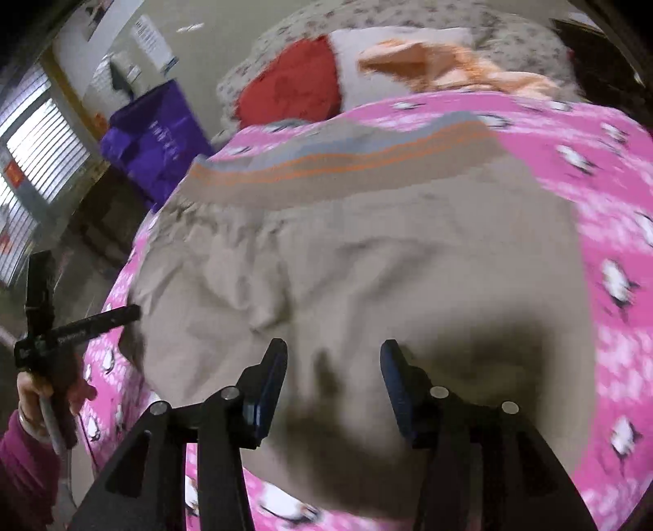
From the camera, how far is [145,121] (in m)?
0.425

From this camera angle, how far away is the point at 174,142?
1.667 feet

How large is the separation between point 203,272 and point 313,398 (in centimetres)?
15.3

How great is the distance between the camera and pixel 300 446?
0.338 ft

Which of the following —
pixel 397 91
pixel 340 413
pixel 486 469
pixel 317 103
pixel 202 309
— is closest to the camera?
pixel 486 469

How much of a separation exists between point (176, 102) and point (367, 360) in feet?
2.467

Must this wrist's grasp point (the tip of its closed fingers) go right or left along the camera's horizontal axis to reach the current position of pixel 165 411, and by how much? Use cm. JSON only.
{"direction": "left", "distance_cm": 5.4}

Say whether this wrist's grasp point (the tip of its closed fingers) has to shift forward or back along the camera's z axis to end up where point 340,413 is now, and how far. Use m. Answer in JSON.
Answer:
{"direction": "back", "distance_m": 0.021}

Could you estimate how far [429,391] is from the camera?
2.84 inches

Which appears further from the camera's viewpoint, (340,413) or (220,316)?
(220,316)

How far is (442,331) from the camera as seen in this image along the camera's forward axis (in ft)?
0.370

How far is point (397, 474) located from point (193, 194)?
33.5 cm

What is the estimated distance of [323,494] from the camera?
0.085 meters

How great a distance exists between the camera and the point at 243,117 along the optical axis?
2.225ft

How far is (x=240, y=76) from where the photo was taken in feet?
2.264

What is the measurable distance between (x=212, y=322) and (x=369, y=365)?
117 millimetres

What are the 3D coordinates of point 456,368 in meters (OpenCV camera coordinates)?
(0.059, 0.041, 0.102)

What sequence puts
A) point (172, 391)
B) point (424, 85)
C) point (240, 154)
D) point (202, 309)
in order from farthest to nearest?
point (424, 85) > point (240, 154) > point (202, 309) > point (172, 391)

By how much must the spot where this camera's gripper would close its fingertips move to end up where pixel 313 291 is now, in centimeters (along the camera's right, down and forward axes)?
(-1.2, -3.0, 2.7)

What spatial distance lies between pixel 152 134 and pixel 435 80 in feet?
2.319

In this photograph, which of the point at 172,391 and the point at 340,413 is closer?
the point at 340,413

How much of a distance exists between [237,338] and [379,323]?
92mm

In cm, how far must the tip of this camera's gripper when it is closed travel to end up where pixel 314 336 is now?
1.5

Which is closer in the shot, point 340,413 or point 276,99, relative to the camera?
point 340,413

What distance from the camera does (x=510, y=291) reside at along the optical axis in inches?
4.15

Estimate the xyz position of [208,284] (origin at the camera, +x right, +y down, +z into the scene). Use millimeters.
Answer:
(-103, 4, 195)

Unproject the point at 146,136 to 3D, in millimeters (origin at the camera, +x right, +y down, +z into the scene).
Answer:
(-487, -379, 452)
